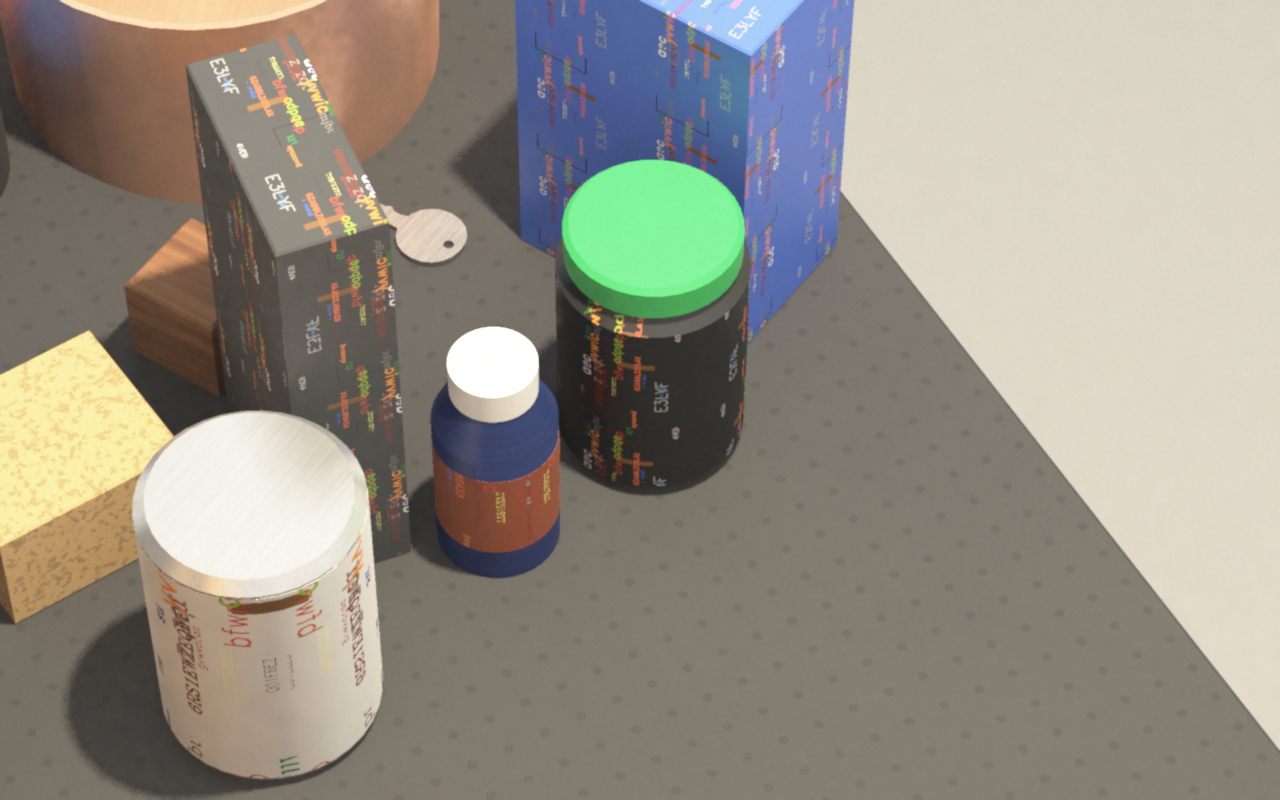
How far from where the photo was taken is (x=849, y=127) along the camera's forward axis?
7.850 feet

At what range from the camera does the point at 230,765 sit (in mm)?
1238

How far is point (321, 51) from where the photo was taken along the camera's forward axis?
1.36 m

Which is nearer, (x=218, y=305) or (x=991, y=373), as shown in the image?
(x=218, y=305)

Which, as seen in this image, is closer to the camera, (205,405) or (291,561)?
(291,561)

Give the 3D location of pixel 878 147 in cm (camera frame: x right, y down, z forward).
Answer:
(15.1, -16.0, 238.2)

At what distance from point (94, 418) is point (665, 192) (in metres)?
0.21

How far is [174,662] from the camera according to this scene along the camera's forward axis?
120.8cm

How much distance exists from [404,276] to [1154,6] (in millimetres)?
1178

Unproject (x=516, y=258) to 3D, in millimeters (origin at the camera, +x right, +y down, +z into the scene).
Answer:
(-46, -52, 1390)

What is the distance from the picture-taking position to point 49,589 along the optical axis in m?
1.28

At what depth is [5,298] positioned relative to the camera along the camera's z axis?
137.6 centimetres

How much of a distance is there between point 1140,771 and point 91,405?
375 mm

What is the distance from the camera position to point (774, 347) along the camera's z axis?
1.36 metres

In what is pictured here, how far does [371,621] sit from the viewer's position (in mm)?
1220

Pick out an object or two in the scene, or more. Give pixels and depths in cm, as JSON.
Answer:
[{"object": "jar", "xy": [651, 323], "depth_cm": 125.3}, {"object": "box", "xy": [301, 265], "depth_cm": 117.0}]

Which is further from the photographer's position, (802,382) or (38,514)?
(802,382)

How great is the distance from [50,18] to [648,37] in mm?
231
